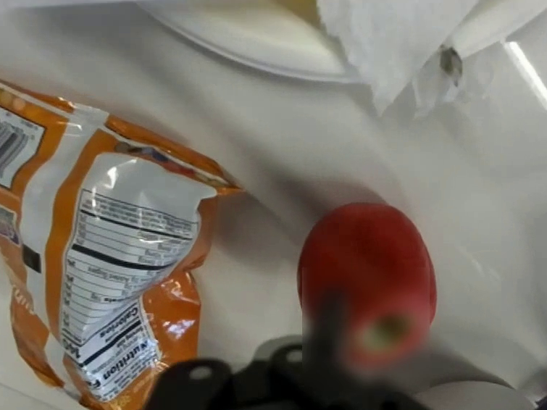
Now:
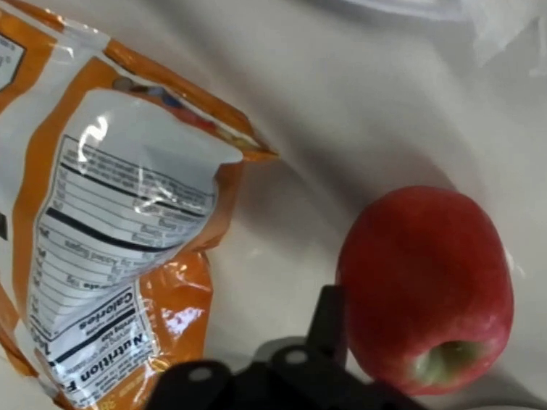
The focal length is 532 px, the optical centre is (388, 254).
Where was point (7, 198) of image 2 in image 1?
[40, 240]
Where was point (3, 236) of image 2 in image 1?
[37, 270]
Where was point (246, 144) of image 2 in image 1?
[218, 183]
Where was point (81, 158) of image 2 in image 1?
[95, 204]
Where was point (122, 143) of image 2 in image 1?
[126, 191]
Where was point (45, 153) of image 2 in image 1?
[68, 203]
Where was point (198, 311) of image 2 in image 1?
[190, 321]
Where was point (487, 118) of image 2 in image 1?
[399, 146]
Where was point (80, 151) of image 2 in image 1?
[94, 199]
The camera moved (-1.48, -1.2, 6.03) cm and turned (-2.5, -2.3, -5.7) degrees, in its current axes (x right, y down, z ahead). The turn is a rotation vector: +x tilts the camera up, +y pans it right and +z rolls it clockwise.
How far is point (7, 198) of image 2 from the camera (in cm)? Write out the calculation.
Same point in image 1: (40, 240)
Lens distortion: small
Without the rotation = (40, 240) rotated by (2.5, 2.3, 5.7) degrees = (73, 185)
Parallax in x = 73 - 7 = 66 px
Pixels from centre = 73 - 388 = -315 px
Depth = (focal length * move right - pixels from centre * move ahead) / parallax = (532 * (-1.48) - (-315) * 6.03) / 66 = (-787.36 - (-1899.45)) / 66 = 1112.09 / 66 = 16.8 cm
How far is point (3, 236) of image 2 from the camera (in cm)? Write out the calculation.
Same point in image 1: (37, 270)
Lens distortion: small
Without the rotation = (37, 270) rotated by (2.5, 2.3, 5.7) degrees = (68, 214)
Parallax in x = 68 - 3 = 65 px
Pixels from centre = 68 - 388 = -320 px
Depth = (focal length * move right - pixels from centre * move ahead) / parallax = (532 * (-1.48) - (-320) * 6.03) / 65 = (-787.36 - (-1929.6)) / 65 = 1142.24 / 65 = 17.6 cm
